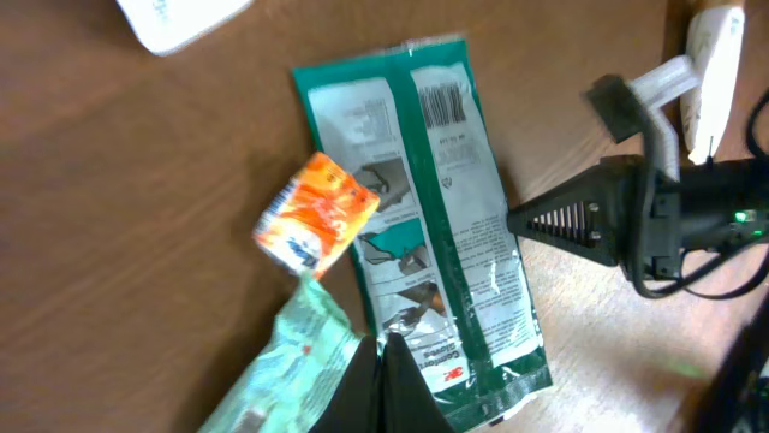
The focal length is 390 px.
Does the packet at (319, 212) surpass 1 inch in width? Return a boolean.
True
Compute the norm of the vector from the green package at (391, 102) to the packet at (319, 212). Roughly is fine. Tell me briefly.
Roughly 4 inches.
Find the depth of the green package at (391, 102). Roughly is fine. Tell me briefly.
Somewhere near 12 inches.
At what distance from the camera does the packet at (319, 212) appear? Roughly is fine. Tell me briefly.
Roughly 10 inches from the viewpoint.
